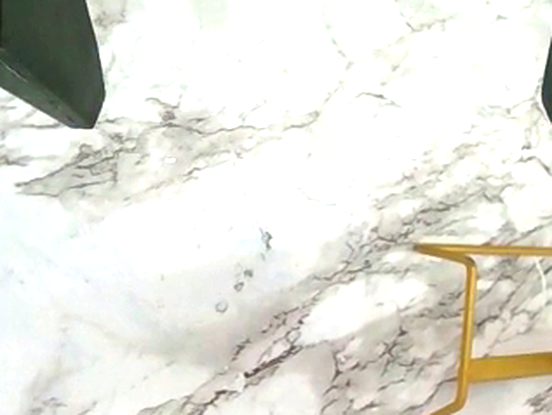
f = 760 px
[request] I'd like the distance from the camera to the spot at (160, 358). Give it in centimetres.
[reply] Around 32.6 cm
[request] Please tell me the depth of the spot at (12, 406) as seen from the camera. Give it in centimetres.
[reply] Around 29.9 cm
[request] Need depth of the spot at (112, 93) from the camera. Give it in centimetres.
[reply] Around 30.5 cm
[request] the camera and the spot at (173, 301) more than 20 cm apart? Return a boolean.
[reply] True
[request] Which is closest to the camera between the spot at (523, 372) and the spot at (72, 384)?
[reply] The spot at (72, 384)
